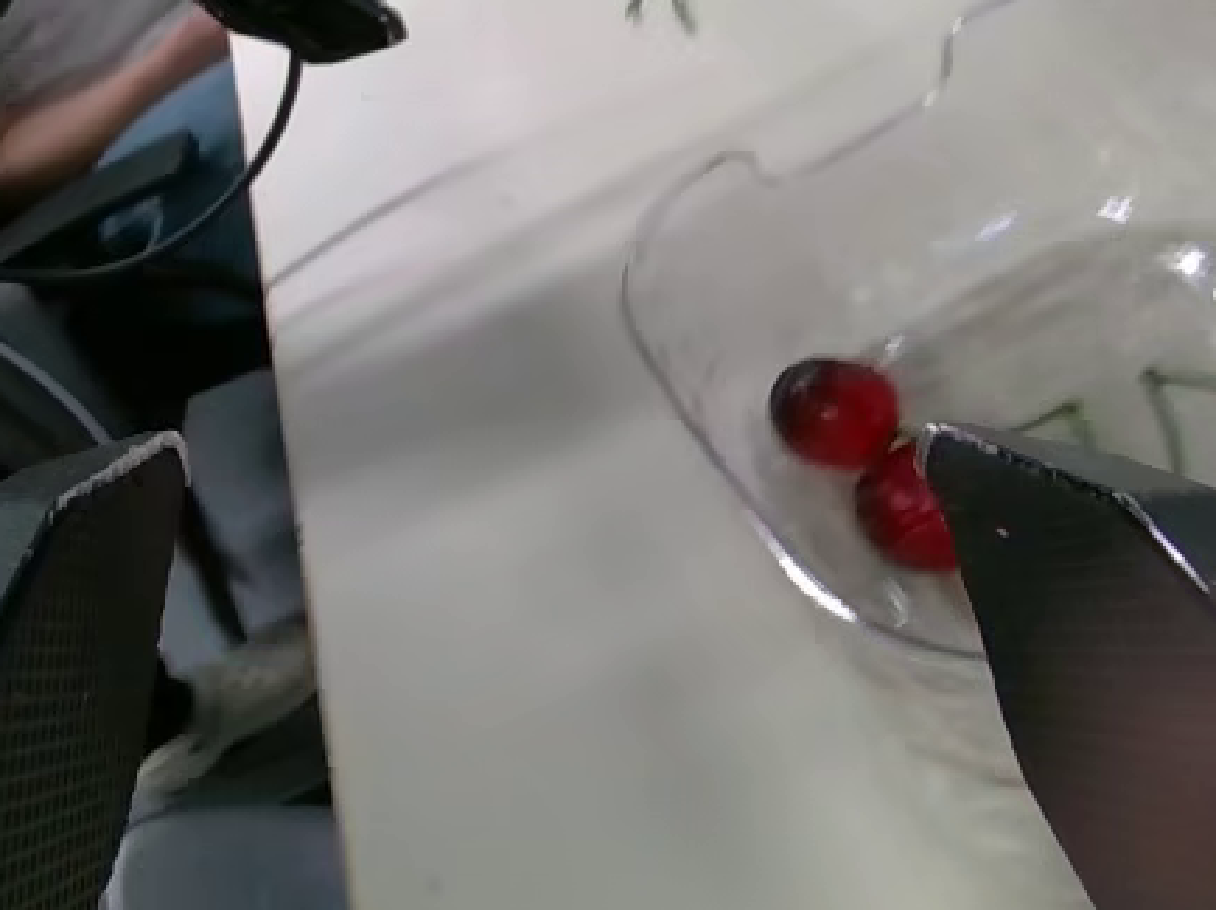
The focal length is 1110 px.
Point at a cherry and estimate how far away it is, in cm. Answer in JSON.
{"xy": [833, 410], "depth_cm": 26.6}
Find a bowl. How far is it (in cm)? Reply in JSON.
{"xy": [1088, 242], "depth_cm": 28.6}
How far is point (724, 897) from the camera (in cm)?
23.3
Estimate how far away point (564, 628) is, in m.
0.293
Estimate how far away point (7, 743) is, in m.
0.065
